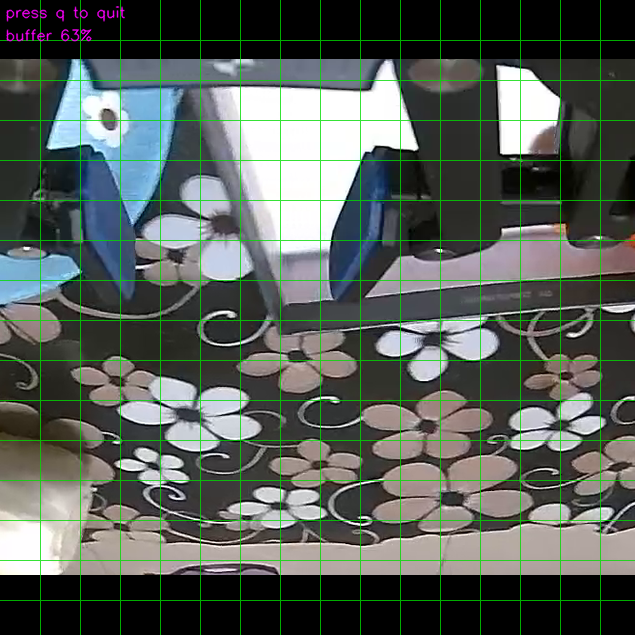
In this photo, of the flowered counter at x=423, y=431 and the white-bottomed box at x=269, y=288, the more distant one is the flowered counter.
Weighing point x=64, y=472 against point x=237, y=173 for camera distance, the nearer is point x=237, y=173.
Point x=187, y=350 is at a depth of 356 mm.
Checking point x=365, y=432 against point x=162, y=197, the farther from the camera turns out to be point x=365, y=432.
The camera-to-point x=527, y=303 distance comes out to 279 mm.
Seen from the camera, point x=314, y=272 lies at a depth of 302 mm.
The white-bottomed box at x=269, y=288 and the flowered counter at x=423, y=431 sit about 177 mm from each other.
